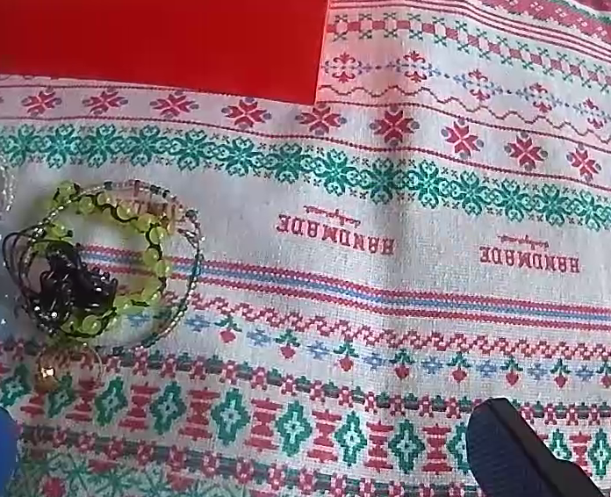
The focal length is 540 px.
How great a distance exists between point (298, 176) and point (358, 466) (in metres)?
0.098

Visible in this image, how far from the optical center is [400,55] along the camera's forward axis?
215 millimetres

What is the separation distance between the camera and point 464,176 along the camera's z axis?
196mm

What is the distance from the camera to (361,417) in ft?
0.512

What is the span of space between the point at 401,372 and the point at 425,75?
120 millimetres

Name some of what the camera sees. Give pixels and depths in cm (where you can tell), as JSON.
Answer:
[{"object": "green bead strand", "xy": [100, 248]}, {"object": "open red box", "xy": [134, 38], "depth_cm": 18.3}]

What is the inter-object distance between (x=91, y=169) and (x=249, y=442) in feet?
0.365

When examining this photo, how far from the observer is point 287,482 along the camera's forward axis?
137 millimetres

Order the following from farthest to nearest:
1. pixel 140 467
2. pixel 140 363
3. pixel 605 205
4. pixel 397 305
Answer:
1. pixel 605 205
2. pixel 397 305
3. pixel 140 363
4. pixel 140 467

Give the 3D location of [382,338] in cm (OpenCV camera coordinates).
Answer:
(2.5, 2.9, 17.1)

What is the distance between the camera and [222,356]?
15.6 cm

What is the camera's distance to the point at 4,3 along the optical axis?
0.545ft

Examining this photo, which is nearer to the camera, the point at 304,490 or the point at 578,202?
the point at 304,490

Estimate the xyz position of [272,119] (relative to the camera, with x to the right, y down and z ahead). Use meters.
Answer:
(-0.012, -0.049, 0.203)

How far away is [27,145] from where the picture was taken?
0.187 meters

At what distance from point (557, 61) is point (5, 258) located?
0.829 ft

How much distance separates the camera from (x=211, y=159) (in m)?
0.187

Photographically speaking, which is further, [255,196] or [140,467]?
[255,196]
